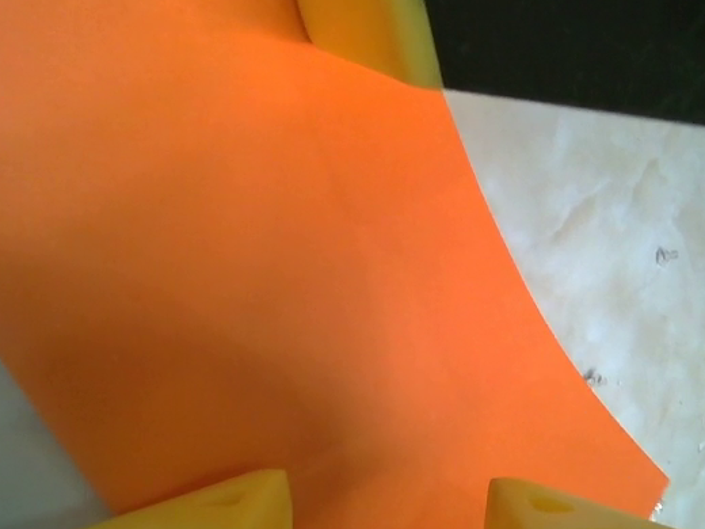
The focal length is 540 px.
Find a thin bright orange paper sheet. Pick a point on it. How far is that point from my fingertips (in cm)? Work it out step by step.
Where the fingertips would meet: at (387, 501), depth ≈ 9.4 cm
Thin bright orange paper sheet: at (236, 265), depth ≈ 8.9 cm
Ahead = object depth - fingertip depth = 8.9 - 9.4 = -0.5 cm
Right of the fingertips ≈ -2.5 cm
Down from the fingertips ≈ -4.1 cm
Distance = √(ahead² + right² + down²) = √((-0.5)² + (-2.5)² + (-4.1)²) = 4.8 cm
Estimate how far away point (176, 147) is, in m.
0.08
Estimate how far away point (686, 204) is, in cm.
17.8
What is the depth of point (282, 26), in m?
0.09
